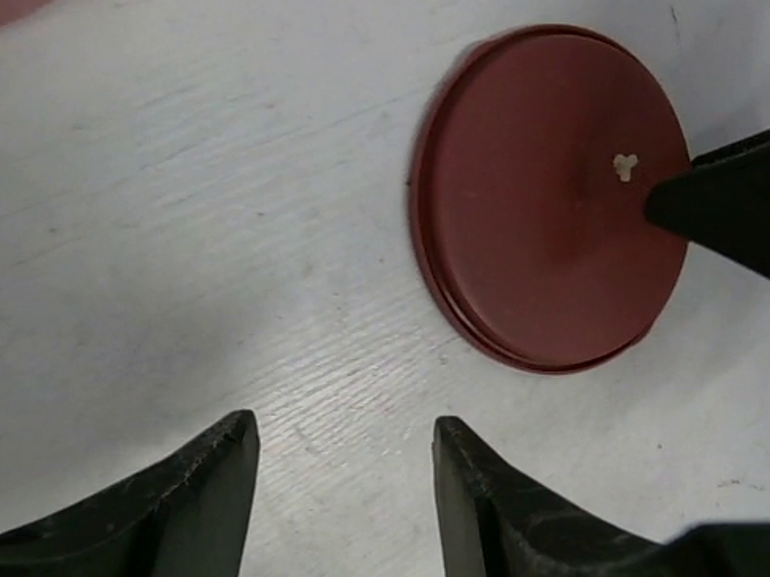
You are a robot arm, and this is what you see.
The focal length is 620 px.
tool tip to the red disc lid at column 551, row 138:
16.5 cm.
